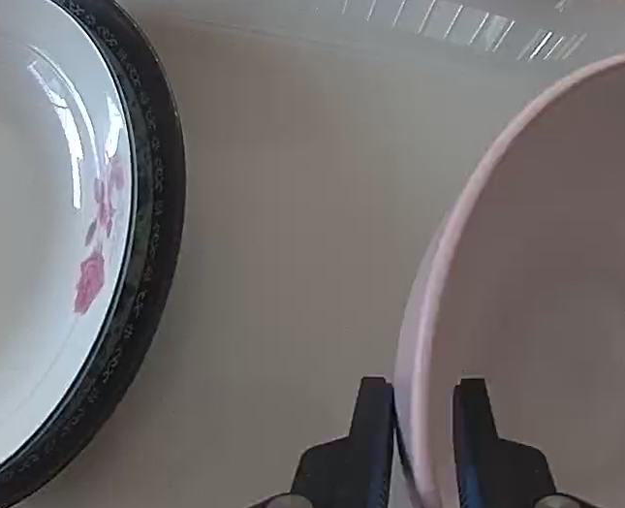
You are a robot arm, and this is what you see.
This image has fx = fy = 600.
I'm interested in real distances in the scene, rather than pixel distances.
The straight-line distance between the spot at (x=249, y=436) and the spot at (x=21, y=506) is 84 millimetres.
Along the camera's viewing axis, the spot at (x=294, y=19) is 227 millimetres out.
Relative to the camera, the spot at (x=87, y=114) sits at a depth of 174 millimetres.
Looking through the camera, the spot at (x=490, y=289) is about 145 millimetres away.
